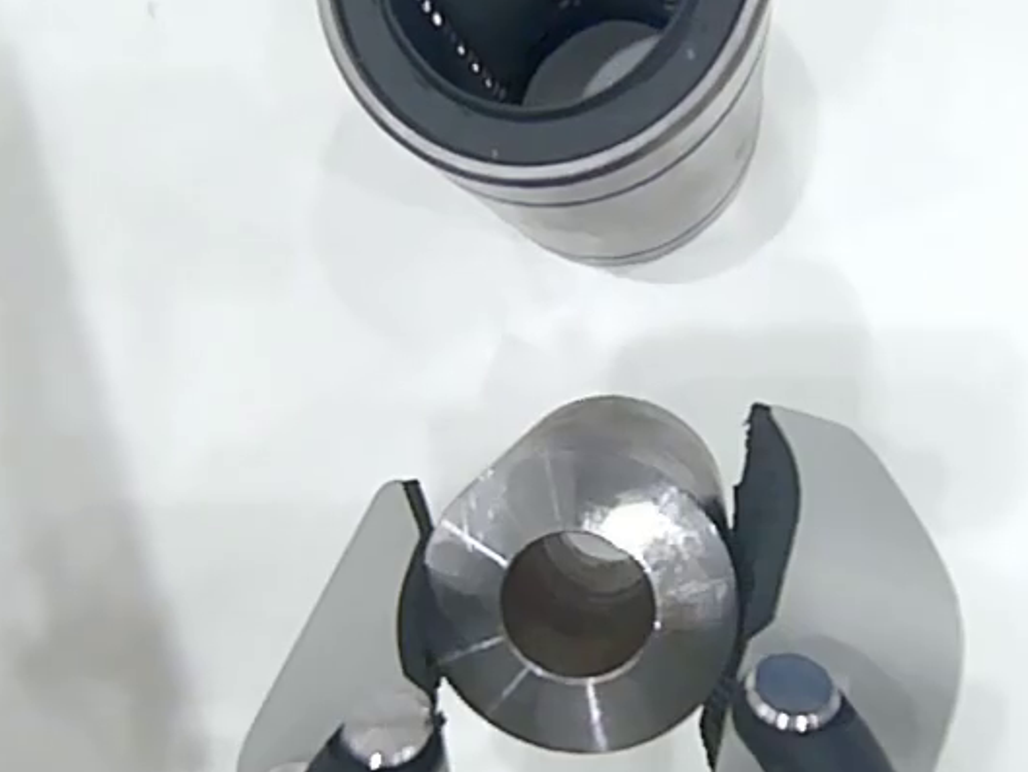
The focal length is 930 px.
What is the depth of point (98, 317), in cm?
18.3
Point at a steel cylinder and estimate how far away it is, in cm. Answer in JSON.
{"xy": [663, 535], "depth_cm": 9.7}
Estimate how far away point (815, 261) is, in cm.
15.9
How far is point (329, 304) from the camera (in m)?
0.175
